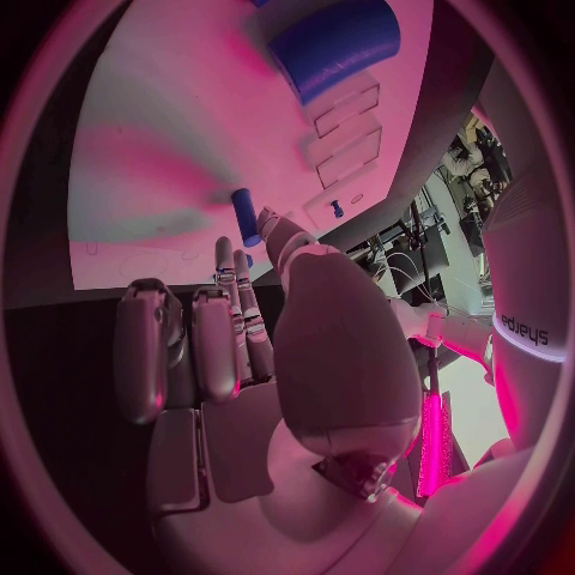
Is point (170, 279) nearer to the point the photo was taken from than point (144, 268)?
No.
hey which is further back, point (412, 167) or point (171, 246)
Point (412, 167).
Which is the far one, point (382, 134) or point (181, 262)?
Point (181, 262).
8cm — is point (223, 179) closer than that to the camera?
No.
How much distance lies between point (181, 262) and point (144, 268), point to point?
Approx. 5.0cm.
